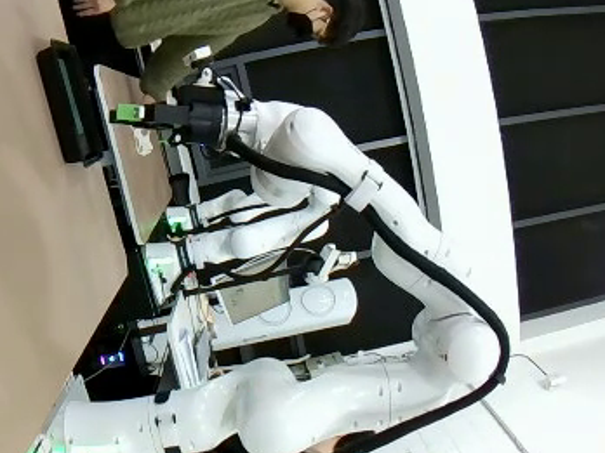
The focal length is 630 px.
Prompt: The surface at (513, 360) to the surface at (572, 439), how far?
Response: Close to 4.2 feet.

Prompt: The surface at (430, 73) to the surface at (393, 106), how far?
Response: Close to 1.5 feet.

Prompt: The surface at (355, 56) to the surface at (418, 124), how far?
Response: Close to 2.4 feet.

Prompt: The surface at (393, 106): more than 33 feet from the lens or not? Yes or no?
Response: No

Prompt: Depth to the surface at (513, 360), please.
Response: 16.4 feet or so.

Prompt: What is the depth separation between the surface at (572, 439) and the surface at (430, 73), the farther of the two?
Response: Around 3.0 feet deeper.

Prompt: Check whether the distance from the camera to the surface at (400, 78) exceeds 30 feet. Yes or no?
Response: No

Prompt: For this image, is the surface at (355, 56) less than 33 feet away from the camera? Yes or no?
Response: Yes

